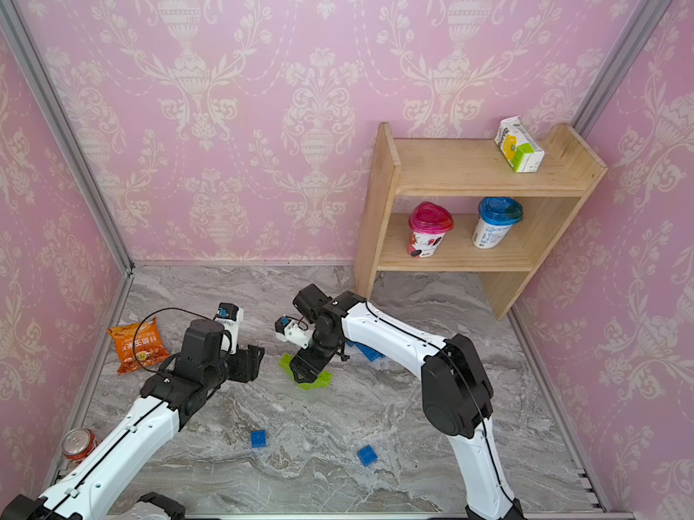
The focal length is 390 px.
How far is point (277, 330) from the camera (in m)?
0.88
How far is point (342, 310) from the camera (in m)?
0.69
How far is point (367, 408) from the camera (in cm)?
92.7
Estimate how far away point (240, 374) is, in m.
0.73
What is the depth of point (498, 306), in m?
1.08
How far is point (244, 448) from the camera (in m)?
0.87
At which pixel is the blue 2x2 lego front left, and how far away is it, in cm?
(259, 438), 86.8 cm
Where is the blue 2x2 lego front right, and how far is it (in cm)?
(367, 456), 83.9 cm
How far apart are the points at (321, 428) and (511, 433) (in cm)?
43.5
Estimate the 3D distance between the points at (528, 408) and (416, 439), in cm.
29.2
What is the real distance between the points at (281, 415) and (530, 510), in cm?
55.0
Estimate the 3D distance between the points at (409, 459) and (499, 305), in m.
0.51
